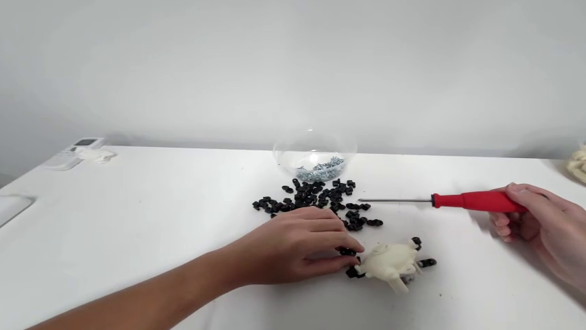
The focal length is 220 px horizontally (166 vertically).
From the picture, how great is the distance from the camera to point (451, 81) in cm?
34.0

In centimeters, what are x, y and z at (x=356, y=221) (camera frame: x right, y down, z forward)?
(9.1, 10.7, 29.5)

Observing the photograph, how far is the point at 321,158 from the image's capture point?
1.340ft

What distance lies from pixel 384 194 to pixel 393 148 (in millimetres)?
148

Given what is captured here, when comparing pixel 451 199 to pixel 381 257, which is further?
pixel 451 199

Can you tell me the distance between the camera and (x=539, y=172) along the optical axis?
0.31 meters

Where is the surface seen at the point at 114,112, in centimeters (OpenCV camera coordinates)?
(-44.4, -17.4, 63.5)

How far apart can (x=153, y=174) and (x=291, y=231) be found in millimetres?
356

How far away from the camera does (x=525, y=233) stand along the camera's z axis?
23.0 cm

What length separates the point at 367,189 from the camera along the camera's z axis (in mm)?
338

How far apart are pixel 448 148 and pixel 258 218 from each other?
0.39 metres

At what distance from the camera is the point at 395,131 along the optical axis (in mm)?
398

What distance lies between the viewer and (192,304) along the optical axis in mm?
224

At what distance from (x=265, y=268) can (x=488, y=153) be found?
0.48 meters

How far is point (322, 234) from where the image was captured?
0.713ft

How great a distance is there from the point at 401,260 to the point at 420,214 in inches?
4.61

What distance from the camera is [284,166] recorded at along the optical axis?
40.7cm

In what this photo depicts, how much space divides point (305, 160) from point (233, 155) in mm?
149

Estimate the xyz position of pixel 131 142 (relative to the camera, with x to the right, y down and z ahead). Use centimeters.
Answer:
(-41.2, -7.5, 64.2)
